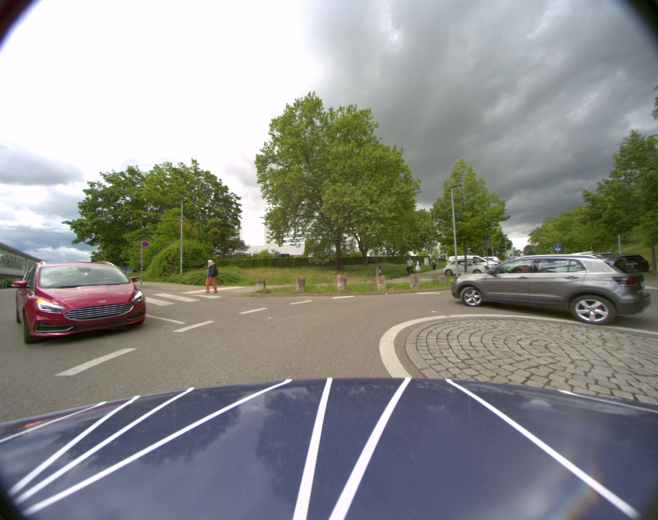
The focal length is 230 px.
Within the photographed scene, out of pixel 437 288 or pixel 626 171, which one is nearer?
pixel 437 288

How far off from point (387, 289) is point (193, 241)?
16380 mm

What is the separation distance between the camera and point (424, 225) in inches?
1688

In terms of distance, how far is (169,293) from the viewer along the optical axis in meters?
12.6

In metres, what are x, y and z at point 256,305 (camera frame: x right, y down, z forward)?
(-2.95, 1.69, 9.19)

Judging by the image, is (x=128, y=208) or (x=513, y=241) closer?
(x=128, y=208)

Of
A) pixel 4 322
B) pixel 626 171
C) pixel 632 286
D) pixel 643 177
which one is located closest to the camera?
pixel 632 286

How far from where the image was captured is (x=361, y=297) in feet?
32.4

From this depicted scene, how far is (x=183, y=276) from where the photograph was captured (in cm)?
1699

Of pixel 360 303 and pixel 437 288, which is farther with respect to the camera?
pixel 437 288

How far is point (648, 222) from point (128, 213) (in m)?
45.8

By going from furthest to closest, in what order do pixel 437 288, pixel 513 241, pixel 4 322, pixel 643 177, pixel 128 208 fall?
pixel 513 241
pixel 128 208
pixel 643 177
pixel 437 288
pixel 4 322

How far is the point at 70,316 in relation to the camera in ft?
14.7

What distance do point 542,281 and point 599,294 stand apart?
3.23ft

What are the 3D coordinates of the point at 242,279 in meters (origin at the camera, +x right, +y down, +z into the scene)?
(-6.48, 1.24, 17.07)

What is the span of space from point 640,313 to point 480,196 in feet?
51.4

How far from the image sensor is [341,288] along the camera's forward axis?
1097 cm

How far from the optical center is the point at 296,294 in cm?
1065

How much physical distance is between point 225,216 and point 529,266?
1181 inches

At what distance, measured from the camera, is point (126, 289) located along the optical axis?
5.85m

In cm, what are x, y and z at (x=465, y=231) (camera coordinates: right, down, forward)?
(1042, -238, 1781)

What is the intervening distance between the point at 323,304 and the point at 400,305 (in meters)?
2.95

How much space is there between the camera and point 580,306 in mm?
5248
